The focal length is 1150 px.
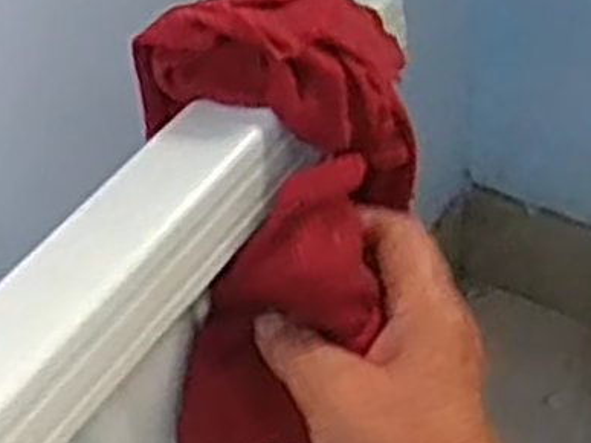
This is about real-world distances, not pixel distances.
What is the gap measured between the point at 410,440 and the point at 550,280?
2.372ft

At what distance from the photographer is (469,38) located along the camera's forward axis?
103.7 cm

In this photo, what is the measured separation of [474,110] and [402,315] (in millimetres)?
674

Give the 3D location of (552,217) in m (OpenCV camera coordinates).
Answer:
(0.239, -0.004, 1.072)

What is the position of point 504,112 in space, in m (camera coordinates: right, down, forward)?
(0.191, -0.100, 1.052)

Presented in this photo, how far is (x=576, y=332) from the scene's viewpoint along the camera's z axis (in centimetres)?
108.7

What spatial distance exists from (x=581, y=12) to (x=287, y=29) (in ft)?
1.97

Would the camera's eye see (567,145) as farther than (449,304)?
Yes

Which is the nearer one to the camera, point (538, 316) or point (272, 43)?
point (272, 43)

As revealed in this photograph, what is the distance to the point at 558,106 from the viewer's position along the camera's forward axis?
3.345 feet

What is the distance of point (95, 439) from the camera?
0.42m

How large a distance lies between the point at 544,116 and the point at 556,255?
0.444 feet

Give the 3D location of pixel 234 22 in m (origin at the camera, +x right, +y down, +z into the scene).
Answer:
(-0.022, -0.073, 0.420)

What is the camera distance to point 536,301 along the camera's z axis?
1.10 metres

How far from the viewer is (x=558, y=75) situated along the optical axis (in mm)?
1004

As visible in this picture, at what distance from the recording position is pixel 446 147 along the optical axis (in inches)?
43.18

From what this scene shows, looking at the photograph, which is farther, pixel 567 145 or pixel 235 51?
pixel 567 145

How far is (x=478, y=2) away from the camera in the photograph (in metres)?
1.01

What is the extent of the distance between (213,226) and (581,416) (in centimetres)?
70.7

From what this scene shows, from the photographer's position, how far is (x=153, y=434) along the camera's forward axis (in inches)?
17.60

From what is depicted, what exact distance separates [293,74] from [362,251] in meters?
0.07
